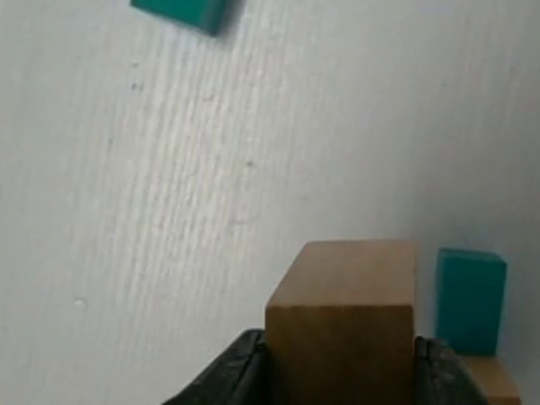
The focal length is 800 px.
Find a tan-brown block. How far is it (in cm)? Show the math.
Position in the image: (340, 339)
Opposite edges: (265, 342), (415, 342)
Apparent size = 415 - 265 = 150 px
Physical size ≈ 2.5 cm
Depth = focal length * physical size / apparent size = 800 * 2.5 / 150 = 13.3 cm
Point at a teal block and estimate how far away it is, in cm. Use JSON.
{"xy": [472, 298], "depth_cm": 30.6}
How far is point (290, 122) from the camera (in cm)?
31.5
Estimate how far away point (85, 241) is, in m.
0.32
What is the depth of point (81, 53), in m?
0.31
